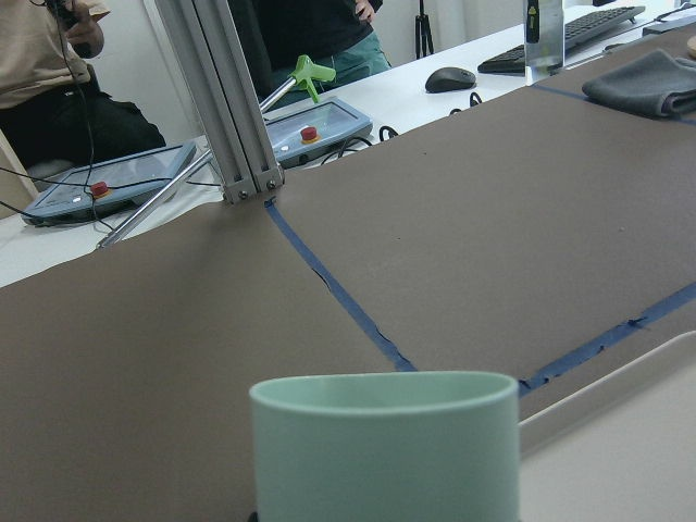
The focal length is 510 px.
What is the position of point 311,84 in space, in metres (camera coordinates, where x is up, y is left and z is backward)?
(0.407, 0.084, -1.145)

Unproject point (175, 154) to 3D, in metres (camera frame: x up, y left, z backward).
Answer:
(0.220, 0.350, -1.023)

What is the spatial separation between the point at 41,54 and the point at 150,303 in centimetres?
125.4

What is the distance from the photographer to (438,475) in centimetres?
12.3

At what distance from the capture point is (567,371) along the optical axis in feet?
0.933

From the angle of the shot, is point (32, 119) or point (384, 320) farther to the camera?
point (32, 119)

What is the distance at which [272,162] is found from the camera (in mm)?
561

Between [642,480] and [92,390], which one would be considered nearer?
[642,480]

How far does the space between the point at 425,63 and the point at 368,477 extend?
134.9 cm

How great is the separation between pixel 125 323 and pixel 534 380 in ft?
1.051

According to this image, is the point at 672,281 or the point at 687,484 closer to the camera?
the point at 687,484

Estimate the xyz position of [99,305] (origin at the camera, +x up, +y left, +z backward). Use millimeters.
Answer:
(-37, 224, -454)

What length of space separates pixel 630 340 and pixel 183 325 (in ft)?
1.027

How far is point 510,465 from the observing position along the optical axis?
158 mm

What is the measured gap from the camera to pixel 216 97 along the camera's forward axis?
508 mm

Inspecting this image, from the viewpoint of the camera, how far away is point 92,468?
0.978 feet

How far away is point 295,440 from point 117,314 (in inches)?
14.34

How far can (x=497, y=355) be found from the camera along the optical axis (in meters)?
0.305

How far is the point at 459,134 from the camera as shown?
60.6cm

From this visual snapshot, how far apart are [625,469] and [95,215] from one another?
0.905m

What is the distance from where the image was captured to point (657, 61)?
0.601 meters

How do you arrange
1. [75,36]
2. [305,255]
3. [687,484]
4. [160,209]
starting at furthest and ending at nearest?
[75,36] > [160,209] > [305,255] > [687,484]

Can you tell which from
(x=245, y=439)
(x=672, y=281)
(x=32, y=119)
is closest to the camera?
(x=245, y=439)
